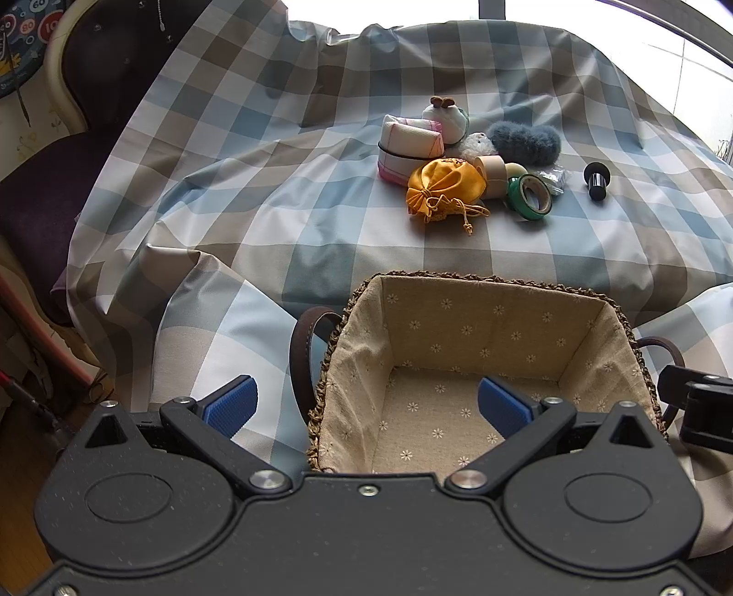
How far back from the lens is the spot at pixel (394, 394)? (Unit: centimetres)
Its depth is about 29.7 centimetres.
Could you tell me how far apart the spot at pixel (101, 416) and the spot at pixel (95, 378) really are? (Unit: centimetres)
Around 92.5 centimetres, point to point.
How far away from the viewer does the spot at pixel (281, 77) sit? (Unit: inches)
I'd say 21.8 inches.
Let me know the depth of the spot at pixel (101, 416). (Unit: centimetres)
I'd estimate 6.9 centimetres.
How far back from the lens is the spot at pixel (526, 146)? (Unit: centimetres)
The spot at pixel (526, 146) sits about 33.6 centimetres away.
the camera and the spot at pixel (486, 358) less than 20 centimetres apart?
No
